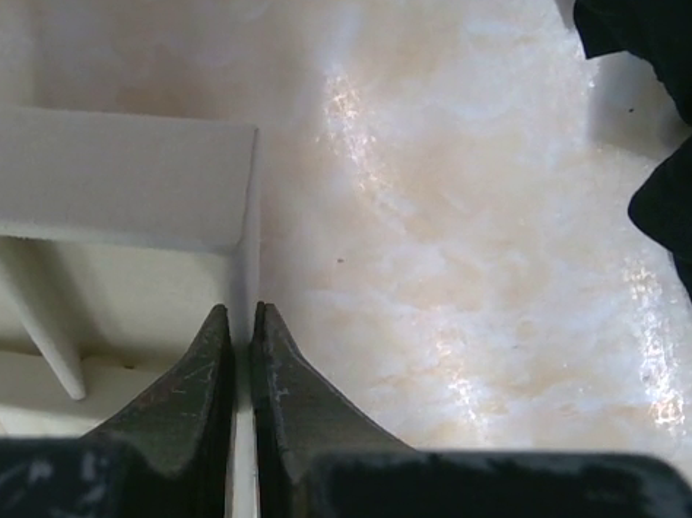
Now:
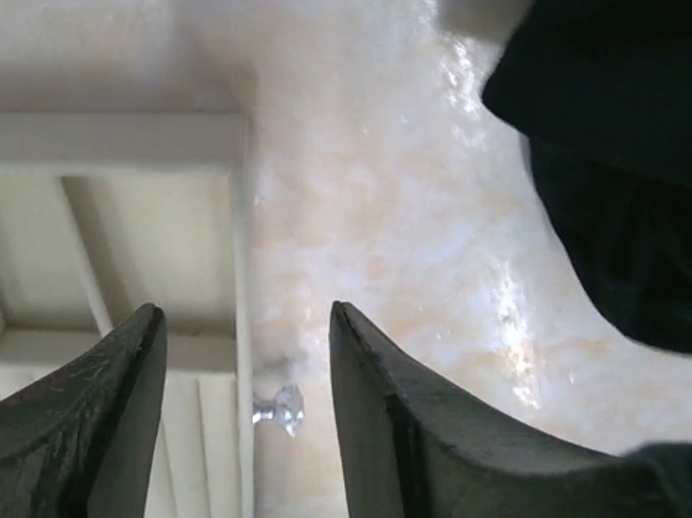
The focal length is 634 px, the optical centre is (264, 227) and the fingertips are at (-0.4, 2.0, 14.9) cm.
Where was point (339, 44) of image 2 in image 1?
[502, 157]
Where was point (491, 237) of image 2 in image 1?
[633, 309]
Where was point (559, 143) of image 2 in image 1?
out of view
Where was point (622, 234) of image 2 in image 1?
out of view
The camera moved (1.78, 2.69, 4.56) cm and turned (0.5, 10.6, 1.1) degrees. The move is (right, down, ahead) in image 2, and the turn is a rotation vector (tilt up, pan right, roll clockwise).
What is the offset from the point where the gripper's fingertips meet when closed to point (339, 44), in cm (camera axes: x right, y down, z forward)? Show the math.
Match in image 1: (502, 157)
Lens distortion: small
With the camera's turn undone = (502, 157) rotated by (-0.5, -10.6, -1.1) degrees = (374, 163)
Shift in y = 163 − 44 = 119 px
Pixels from centre = 163 − 227 = -64 px
Depth = (focal length × move down − pixels from centre × move ahead) ÷ shift = (634 × 2.69 − (-64) × 4.56) ÷ 119 = (1705.46 − (-291.84)) ÷ 119 = 1997.3 ÷ 119 = 16.8 cm
Right of the camera = (x − centre x) × depth ÷ focal length = (339 − 264) × 16.8 ÷ 634 = 2.0 cm
Down from the camera = (y − centre y) × depth ÷ focal length = (44 − 227) × 16.8 ÷ 634 = -4.8 cm
Offset = (right, down, depth) − fingertips = (2.0, -4.8, 16.8) − (-0.4, 2.0, 14.9) = (2.4, -6.8, 1.9) cm
If I closed now, would that point be between the fingertips? no
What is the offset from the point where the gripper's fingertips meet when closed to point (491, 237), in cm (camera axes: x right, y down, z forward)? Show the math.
Match in image 1: (633, 309)
Lens distortion: small
With the camera's turn undone = (633, 309) rotated by (-0.5, -10.6, -1.1) degrees = (491, 302)
Shift in y = 302 − 237 = 65 px
Pixels from centre = 302 − 227 = 75 px
Depth = (focal length × move down − pixels from centre × move ahead) ÷ shift = (634 × 2.69 − 75 × 4.56) ÷ 65 = (1705.46 − 342) ÷ 65 = 1363.46 ÷ 65 = 21.0 cm
Right of the camera = (x − centre x) × depth ÷ focal length = (491 − 264) × 21.0 ÷ 634 = 7.5 cm
Down from the camera = (y − centre y) × depth ÷ focal length = (237 − 227) × 21.0 ÷ 634 = 0.3 cm
Offset = (right, down, depth) − fingertips = (7.5, 0.3, 21.0) − (-0.4, 2.0, 14.9) = (7.9, -1.7, 6.1) cm
If I closed now, would that point be between the fingertips? no
